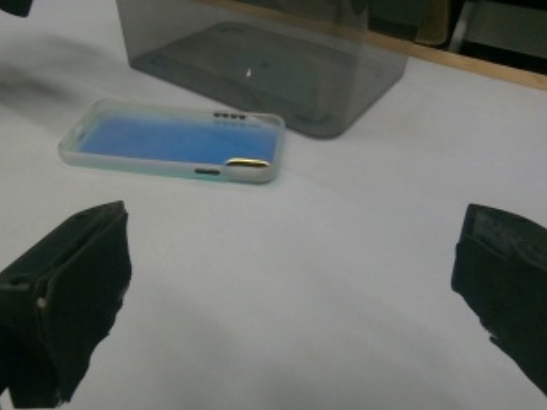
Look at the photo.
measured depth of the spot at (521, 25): 146cm
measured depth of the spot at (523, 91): 36cm
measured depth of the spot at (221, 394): 15cm
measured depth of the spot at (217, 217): 22cm
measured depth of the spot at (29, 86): 32cm
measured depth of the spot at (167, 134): 28cm
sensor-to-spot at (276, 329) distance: 17cm
